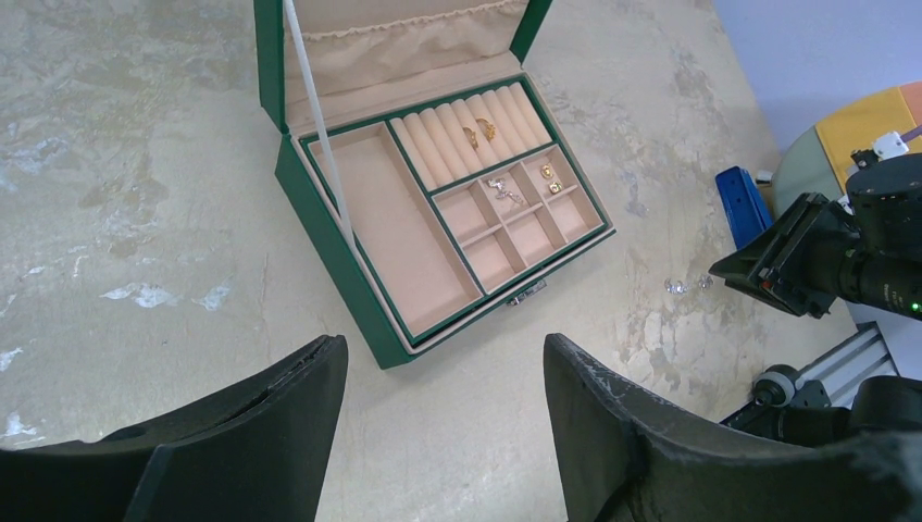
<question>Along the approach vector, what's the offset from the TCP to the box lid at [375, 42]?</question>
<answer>23.3 cm in the pointing direction.</answer>
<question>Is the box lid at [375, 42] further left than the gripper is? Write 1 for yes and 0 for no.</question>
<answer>1</answer>
